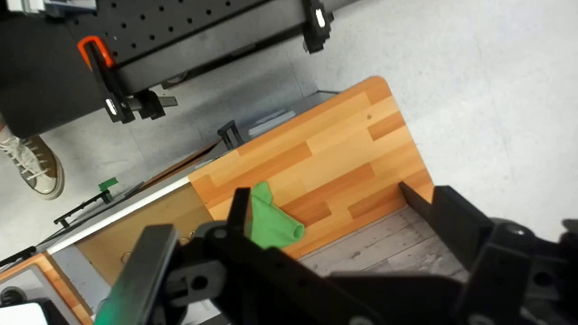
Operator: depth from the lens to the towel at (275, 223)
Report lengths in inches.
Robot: about 23 inches
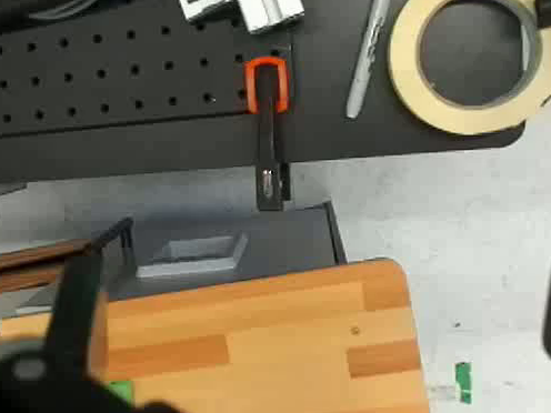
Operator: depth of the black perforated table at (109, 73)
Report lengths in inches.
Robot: about 23 inches
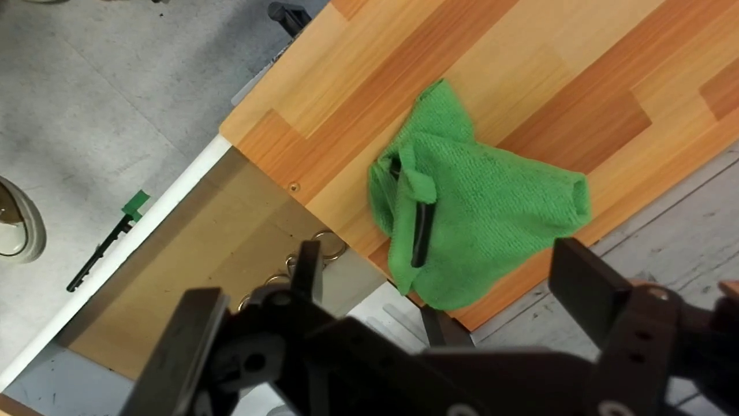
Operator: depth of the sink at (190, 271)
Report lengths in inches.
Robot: about 17 inches
